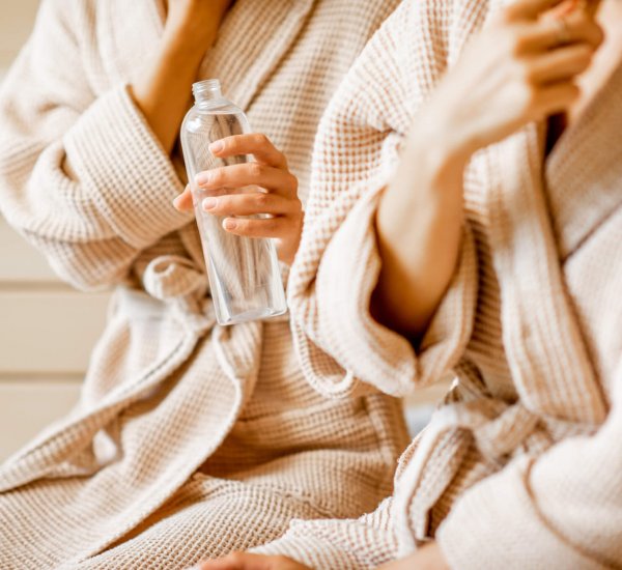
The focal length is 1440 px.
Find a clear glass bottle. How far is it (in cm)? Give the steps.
Location: (221, 248)
Opposite edges: (198, 84), (250, 318)
Apparent size = sqrt((250 - 198)**2 + (318 - 84)**2) = 240 px
True size ~ 18.5 cm
Distance from the camera = focal length * true size / apparent size = 1440 * 18.5 / 240 = 111.0 cm
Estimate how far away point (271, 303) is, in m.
1.121
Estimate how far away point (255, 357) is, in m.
1.242
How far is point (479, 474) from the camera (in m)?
0.939
